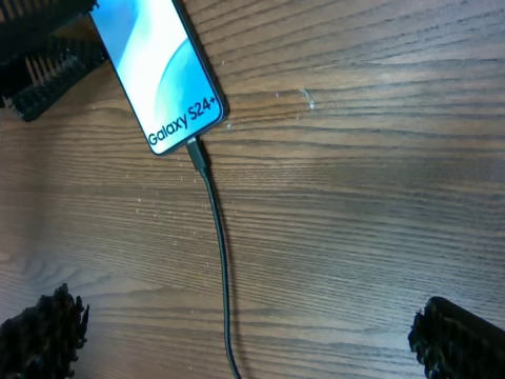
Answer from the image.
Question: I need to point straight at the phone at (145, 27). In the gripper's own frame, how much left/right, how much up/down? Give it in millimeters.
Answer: left: 79 mm; up: 75 mm

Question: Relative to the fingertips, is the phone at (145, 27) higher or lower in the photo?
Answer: higher

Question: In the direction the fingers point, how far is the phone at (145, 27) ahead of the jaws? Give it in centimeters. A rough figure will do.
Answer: approx. 19 cm

